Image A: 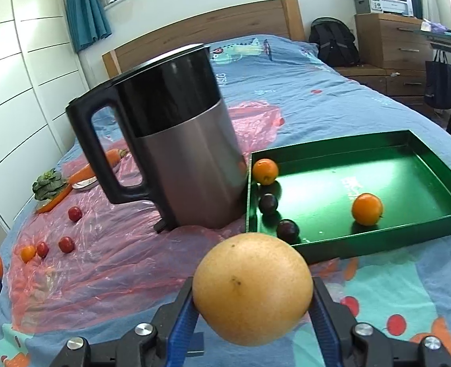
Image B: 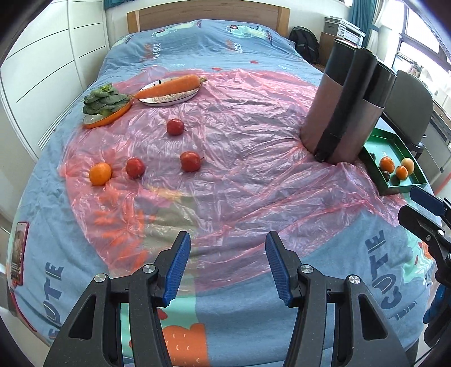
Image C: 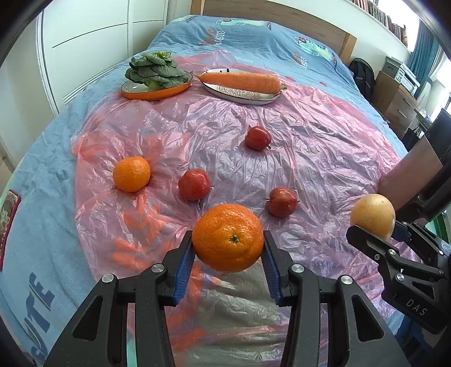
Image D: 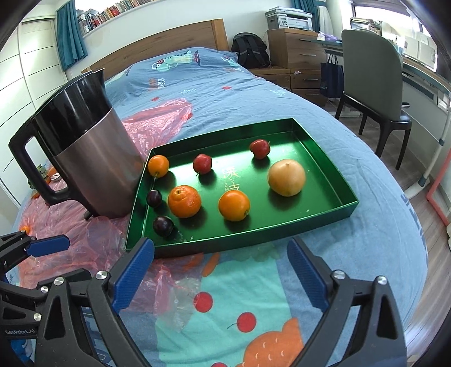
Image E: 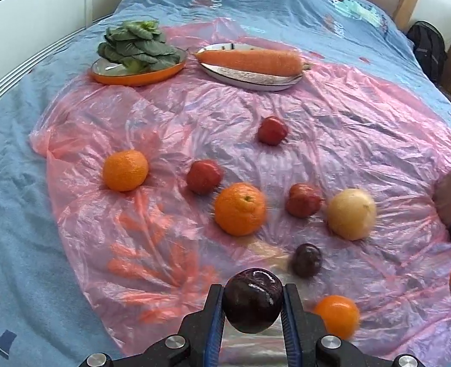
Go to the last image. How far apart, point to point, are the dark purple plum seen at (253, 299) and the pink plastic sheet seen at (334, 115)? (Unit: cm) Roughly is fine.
34
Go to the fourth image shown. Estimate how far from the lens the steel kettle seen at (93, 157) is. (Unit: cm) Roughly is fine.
19
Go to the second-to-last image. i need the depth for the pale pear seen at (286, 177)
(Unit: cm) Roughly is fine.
20
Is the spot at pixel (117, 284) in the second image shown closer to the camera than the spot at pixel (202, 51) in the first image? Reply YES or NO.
YES
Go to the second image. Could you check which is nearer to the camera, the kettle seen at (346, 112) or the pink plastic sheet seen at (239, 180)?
kettle
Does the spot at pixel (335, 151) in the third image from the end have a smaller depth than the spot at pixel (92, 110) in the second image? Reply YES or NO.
YES
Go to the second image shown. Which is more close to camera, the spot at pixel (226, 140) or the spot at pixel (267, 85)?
spot at pixel (226, 140)
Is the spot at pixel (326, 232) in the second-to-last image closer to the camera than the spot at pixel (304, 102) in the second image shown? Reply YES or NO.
YES
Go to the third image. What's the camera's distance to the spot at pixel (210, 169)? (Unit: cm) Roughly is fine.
20
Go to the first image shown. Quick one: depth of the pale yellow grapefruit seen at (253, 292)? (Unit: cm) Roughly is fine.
8
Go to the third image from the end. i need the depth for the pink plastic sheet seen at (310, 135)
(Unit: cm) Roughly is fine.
27
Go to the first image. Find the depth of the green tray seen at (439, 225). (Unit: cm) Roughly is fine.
19
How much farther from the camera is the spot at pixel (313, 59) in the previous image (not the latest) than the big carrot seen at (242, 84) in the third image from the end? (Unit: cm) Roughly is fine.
81
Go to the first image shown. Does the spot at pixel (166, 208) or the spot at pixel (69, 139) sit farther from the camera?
spot at pixel (69, 139)
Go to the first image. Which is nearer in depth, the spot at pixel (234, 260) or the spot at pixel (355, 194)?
spot at pixel (234, 260)
